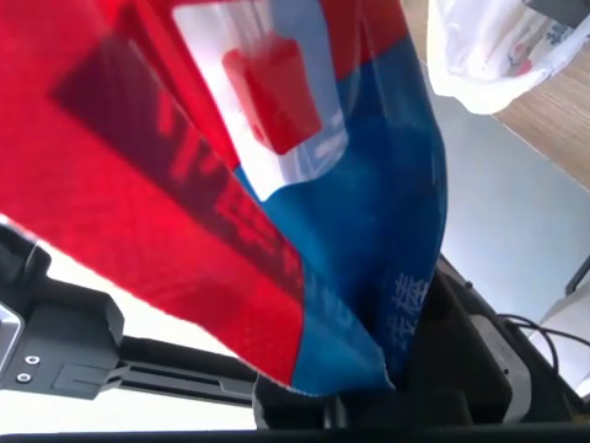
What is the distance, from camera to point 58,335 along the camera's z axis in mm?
268

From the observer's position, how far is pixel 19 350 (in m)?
0.262

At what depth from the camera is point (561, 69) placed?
16.77 inches

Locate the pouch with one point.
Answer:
(230, 160)

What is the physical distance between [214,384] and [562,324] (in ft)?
3.760

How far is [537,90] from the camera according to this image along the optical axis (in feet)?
1.598

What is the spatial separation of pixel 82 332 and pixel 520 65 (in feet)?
1.820

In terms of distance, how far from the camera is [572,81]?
0.444 m

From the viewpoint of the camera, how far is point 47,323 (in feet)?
0.865

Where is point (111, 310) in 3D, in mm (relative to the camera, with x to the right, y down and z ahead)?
(-129, 63, 291)

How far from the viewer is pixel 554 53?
0.420 metres

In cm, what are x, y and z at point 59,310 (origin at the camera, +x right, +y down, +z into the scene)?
(-15.1, 5.7, 26.7)

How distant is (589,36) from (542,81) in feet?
0.295

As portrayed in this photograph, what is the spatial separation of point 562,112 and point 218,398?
18.85 inches

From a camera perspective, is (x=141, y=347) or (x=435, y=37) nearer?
(x=141, y=347)

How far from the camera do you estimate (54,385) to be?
0.926ft

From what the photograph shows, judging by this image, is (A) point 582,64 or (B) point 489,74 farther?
(B) point 489,74

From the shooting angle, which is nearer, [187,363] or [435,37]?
[187,363]
